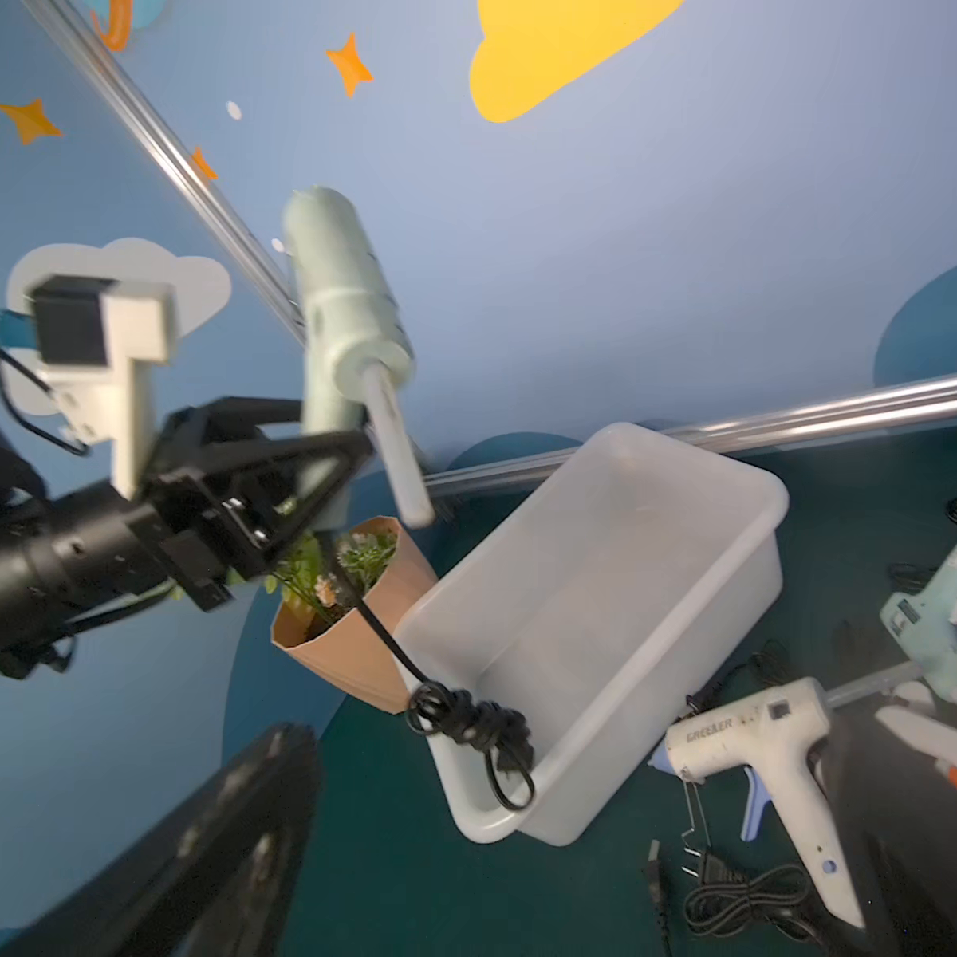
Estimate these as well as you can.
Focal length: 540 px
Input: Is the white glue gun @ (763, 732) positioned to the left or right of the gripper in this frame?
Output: Should be right.
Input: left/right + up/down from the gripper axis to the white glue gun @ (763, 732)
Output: Move the gripper 163 millimeters to the right and 294 millimeters down.
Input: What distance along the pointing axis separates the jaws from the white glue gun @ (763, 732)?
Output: 233 millimeters more.
